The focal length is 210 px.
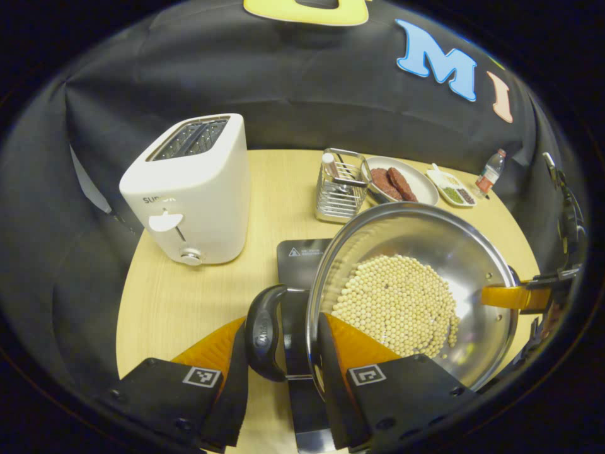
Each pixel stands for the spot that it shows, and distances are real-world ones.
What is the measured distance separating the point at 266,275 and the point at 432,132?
67.6cm

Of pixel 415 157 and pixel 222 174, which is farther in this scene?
pixel 415 157

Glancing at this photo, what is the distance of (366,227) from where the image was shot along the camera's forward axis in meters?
0.203

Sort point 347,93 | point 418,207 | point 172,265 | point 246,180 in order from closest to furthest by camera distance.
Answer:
point 418,207, point 172,265, point 246,180, point 347,93

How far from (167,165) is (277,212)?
0.227m

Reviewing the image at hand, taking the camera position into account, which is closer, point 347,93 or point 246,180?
point 246,180

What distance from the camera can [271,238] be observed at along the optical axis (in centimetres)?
32.3

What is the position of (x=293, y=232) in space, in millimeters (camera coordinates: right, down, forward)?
(-15, 11, 337)

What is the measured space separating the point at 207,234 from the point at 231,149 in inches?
4.47

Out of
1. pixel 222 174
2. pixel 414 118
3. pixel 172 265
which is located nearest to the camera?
pixel 222 174

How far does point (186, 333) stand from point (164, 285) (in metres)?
0.091

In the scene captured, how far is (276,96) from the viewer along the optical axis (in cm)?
38.0

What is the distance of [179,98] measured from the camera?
31.1 centimetres

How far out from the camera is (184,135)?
22.3 centimetres

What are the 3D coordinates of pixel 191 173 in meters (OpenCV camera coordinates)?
(-0.097, -0.055, 0.153)

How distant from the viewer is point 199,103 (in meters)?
0.343

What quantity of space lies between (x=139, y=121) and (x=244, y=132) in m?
0.353

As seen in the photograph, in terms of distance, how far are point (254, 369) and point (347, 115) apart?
578 millimetres

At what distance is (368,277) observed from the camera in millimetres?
221

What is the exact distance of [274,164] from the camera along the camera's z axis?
0.467 meters

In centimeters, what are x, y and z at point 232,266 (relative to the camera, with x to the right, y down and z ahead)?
(-10.3, 6.6, 27.9)

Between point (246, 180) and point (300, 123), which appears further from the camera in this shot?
point (300, 123)

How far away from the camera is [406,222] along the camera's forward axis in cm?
22.7
